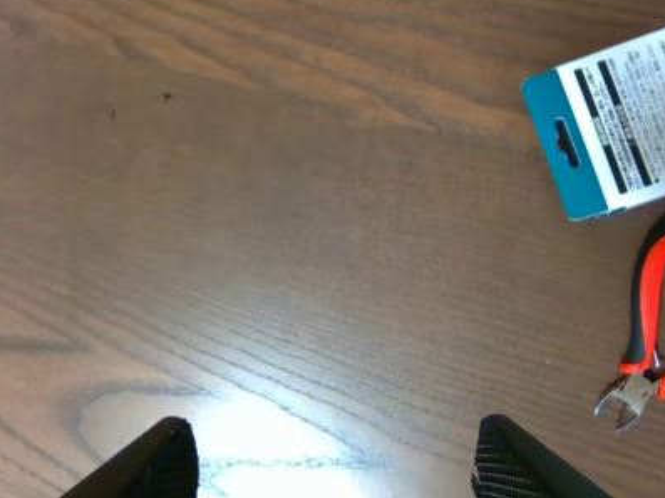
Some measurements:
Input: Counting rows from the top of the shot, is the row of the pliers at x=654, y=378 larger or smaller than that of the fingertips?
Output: smaller
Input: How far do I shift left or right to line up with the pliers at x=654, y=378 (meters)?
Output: right: 0.160 meters
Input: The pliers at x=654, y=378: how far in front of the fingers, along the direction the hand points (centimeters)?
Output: about 14.7 centimeters
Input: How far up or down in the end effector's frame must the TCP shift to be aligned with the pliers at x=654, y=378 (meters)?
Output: down: 0.091 meters
